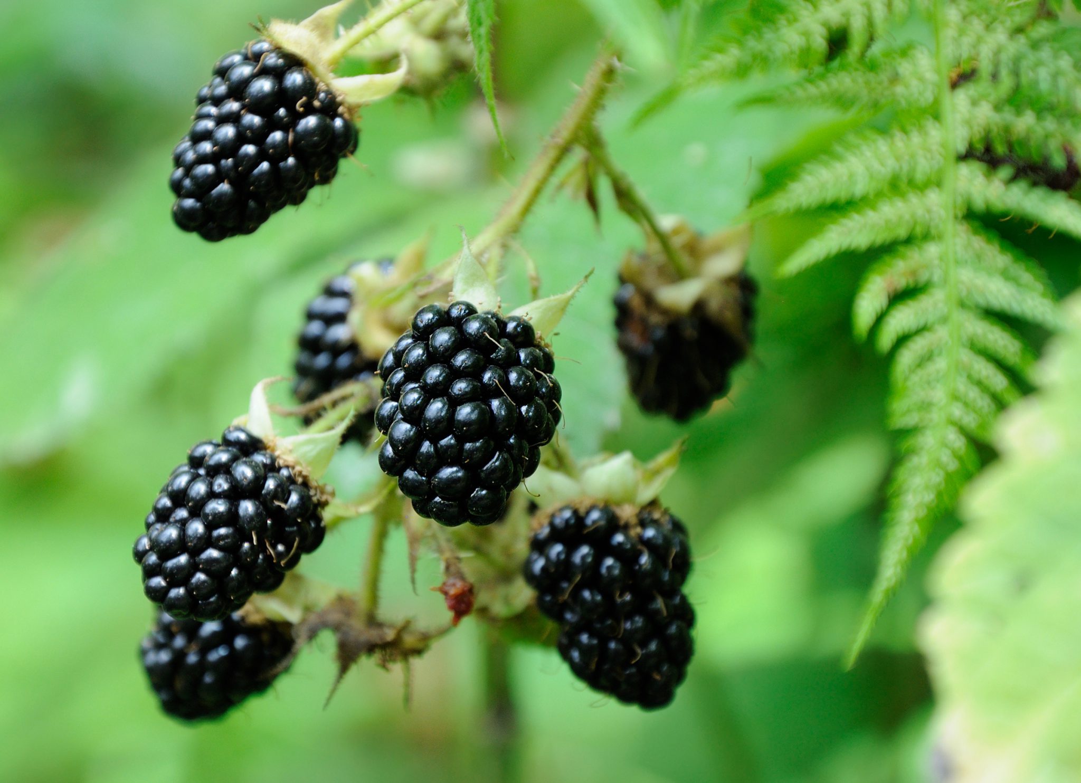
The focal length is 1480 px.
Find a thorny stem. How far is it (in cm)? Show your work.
Position in the image: (548, 156)
Endpoints: (438, 275), (615, 53)
Apparent span = √((615 - 438)² + (275 - 53)²) = 284 px
Physical span ≈ 3.2 cm
Depth = focal length · physical span / apparent span = 1480 · 3.2 / 284 = 16.7 cm
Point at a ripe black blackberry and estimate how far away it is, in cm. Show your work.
Position in the image: (466, 411)
Endpoints: (448, 524), (483, 312)
Apparent span = √((483 - 448)² + (524 - 312)²) = 215 px
Physical span ≈ 2.0 cm
Depth = focal length · physical span / apparent span = 1480 · 2.0 / 215 = 13.8 cm
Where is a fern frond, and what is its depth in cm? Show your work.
Position in the image: (917, 508)
Endpoints: (850, 665), (954, 426)
Apparent span = √((954 - 850)² + (665 - 426)²) = 261 px
Physical span ≈ 2.6 cm
Depth = focal length · physical span / apparent span = 1480 · 2.6 / 261 = 14.7 cm
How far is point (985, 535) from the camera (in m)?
0.126
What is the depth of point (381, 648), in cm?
17.0
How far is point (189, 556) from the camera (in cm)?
15.0
